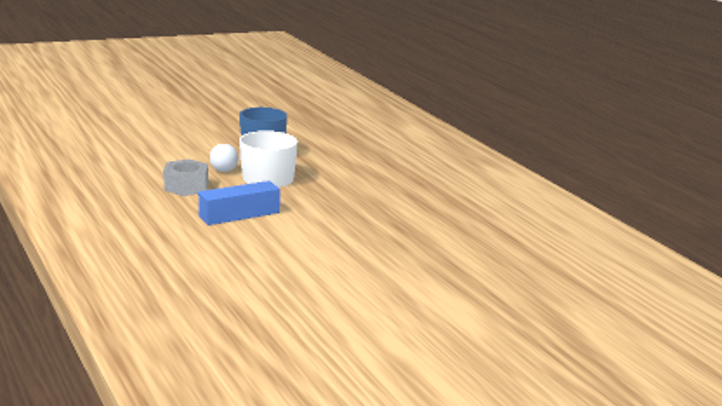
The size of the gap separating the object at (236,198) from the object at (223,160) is 3 inches.
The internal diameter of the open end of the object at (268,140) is 2 inches.
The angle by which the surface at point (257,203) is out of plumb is 0°.
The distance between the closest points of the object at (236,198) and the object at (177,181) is 2 inches.
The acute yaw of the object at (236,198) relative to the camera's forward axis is 58°.
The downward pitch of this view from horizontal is 23°.
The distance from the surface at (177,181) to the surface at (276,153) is 4 inches.
